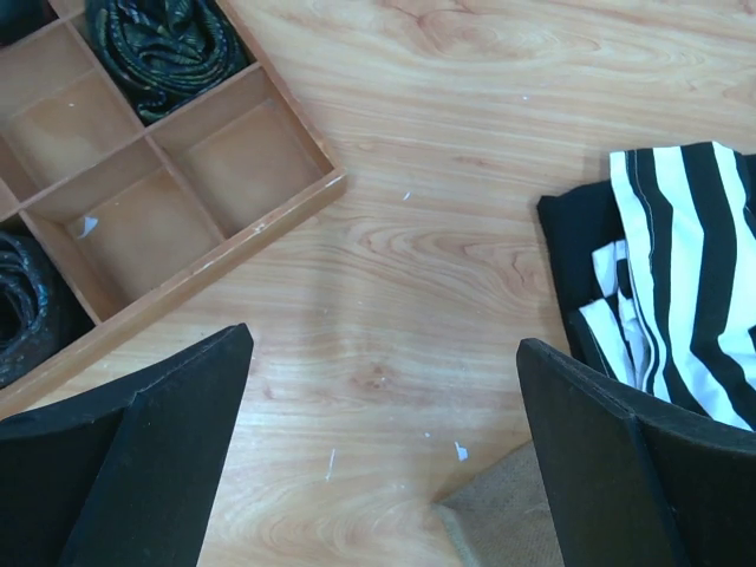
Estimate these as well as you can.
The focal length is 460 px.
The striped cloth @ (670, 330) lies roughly 0.265 metres from the fingertips.
